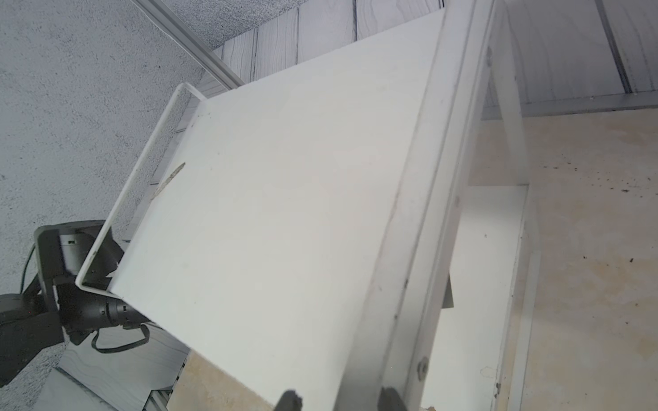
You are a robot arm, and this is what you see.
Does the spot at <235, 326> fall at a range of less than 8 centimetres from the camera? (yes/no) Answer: No
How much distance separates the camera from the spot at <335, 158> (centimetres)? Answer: It's roughly 15.3 centimetres from the lens.
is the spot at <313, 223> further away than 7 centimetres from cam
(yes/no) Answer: Yes
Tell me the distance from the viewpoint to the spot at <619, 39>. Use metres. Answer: I'd estimate 0.357 metres.
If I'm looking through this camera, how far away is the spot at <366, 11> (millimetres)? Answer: Maybe 470 millimetres.
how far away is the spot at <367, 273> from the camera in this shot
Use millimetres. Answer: I'd estimate 117 millimetres.
